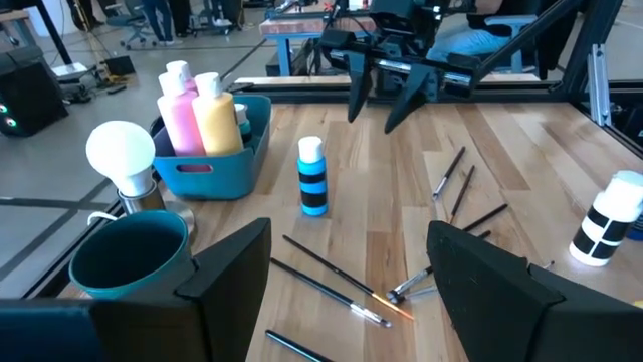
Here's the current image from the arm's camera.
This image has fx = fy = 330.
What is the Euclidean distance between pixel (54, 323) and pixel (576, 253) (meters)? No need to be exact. Roughly 0.42 metres
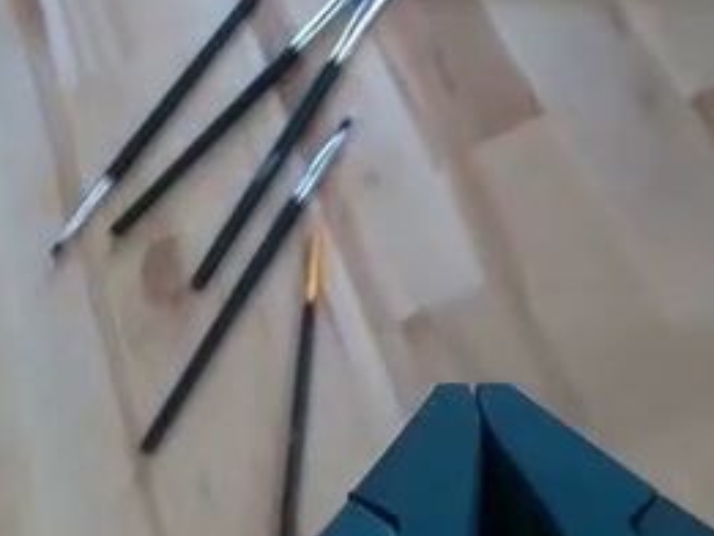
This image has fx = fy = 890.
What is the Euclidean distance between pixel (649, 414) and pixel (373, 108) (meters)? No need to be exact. Roughly 0.15 metres
